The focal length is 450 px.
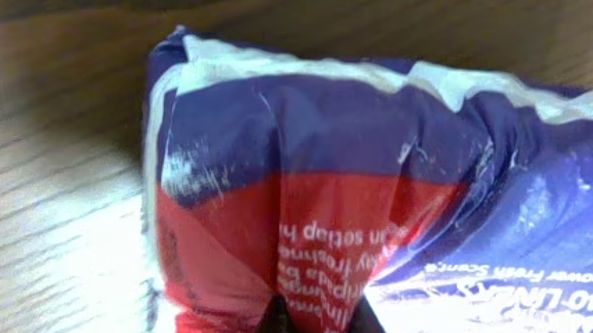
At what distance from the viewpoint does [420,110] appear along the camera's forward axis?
0.096 m

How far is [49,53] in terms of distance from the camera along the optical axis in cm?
10.3

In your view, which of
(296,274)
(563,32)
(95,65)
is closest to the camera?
(296,274)

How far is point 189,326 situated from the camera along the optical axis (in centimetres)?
10.2

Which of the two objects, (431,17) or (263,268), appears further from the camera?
(431,17)

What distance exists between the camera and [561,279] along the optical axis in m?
0.109

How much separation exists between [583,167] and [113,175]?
0.370ft

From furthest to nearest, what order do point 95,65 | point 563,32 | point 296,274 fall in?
point 563,32, point 95,65, point 296,274

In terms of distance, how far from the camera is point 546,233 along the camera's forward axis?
0.337 feet

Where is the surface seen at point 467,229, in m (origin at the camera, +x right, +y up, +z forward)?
(0.038, -0.014, 0.099)

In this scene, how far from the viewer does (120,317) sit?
0.130 m

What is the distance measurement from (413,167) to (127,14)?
0.240ft

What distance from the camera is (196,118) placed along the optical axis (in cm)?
9.0

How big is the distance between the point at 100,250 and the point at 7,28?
5.8 centimetres

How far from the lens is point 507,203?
98 mm

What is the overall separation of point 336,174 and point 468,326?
2.26 inches

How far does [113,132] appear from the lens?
0.369 feet

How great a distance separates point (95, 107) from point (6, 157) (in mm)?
24

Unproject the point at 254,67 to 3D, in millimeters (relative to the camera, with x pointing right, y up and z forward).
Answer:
(-9, 21, 96)

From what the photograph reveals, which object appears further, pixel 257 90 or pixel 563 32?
pixel 563 32

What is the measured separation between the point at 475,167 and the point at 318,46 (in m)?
0.051

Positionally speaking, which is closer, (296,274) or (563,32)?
(296,274)

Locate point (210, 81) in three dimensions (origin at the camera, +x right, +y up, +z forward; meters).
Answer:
(-0.018, 0.017, 0.093)
